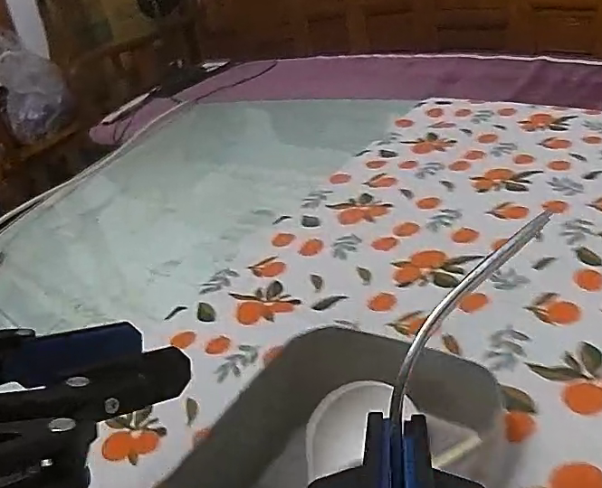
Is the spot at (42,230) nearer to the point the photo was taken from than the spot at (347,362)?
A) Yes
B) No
B
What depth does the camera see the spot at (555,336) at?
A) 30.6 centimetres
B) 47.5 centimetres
A
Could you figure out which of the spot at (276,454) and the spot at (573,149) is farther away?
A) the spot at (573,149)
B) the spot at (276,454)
A
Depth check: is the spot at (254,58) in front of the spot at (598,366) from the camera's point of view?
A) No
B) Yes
A
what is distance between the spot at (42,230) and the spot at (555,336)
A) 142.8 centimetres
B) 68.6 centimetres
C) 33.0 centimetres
B
